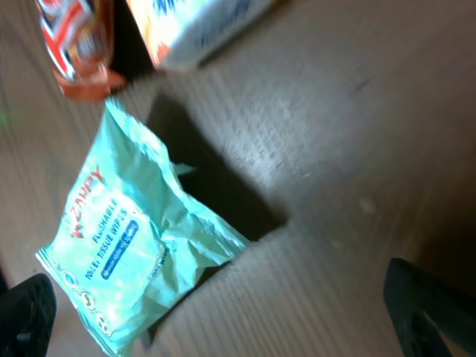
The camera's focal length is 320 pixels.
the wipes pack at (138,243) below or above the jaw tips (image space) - Above
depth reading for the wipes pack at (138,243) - 138 mm
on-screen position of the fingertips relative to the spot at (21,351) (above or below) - Above
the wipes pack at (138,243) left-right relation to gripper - Left
